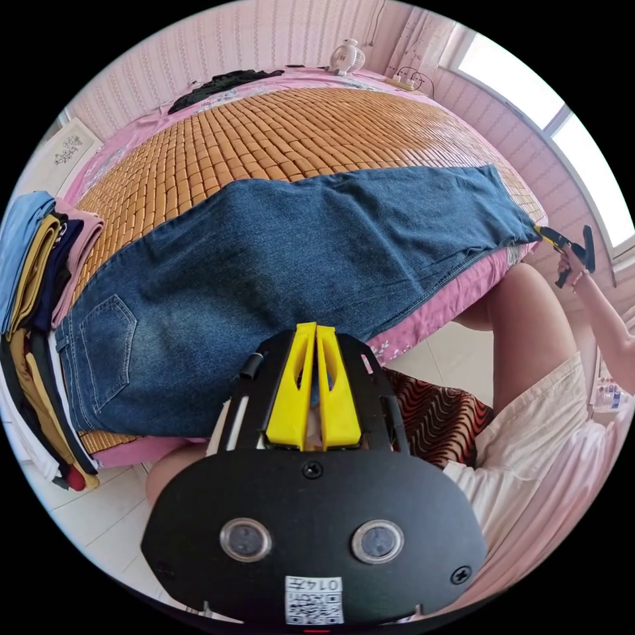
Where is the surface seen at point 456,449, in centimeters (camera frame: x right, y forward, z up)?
(23.3, 22.3, -21.2)

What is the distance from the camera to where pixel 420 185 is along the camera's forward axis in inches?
11.03

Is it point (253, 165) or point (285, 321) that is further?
point (253, 165)

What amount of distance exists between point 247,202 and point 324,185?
0.436 ft

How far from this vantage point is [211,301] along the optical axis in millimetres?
197

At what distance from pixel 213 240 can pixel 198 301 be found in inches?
3.05

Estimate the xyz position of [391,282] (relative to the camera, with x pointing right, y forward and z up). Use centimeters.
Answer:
(9.6, 23.5, 5.7)

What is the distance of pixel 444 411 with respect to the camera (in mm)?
285

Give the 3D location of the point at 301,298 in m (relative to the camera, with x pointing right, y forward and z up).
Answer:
(-0.021, 0.211, 0.030)

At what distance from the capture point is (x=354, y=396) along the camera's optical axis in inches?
2.99

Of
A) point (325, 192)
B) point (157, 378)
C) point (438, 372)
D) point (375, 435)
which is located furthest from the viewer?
point (438, 372)

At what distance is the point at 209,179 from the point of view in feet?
0.836

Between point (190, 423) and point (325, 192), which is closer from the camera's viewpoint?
point (190, 423)

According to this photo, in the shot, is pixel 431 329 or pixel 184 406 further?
pixel 431 329

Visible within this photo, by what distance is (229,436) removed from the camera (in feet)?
0.191

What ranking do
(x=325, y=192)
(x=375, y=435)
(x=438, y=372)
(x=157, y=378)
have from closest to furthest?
(x=375, y=435)
(x=157, y=378)
(x=325, y=192)
(x=438, y=372)

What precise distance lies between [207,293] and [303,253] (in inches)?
5.04

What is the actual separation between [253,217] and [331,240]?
0.107m

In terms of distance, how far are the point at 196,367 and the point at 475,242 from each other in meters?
0.503

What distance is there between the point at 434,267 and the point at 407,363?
0.795 metres

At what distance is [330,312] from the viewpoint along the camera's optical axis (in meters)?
0.218

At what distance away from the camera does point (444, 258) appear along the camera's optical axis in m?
0.253

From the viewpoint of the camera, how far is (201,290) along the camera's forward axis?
19.8 centimetres
